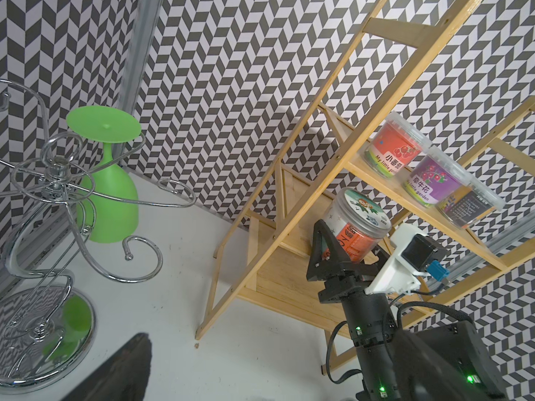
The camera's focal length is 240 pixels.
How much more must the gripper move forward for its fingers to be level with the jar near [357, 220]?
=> roughly 23.4 centimeters
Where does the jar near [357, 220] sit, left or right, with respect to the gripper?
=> right
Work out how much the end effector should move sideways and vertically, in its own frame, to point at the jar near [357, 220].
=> right: 13.5 centimeters, down: 9.5 centimeters
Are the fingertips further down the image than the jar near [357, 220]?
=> yes
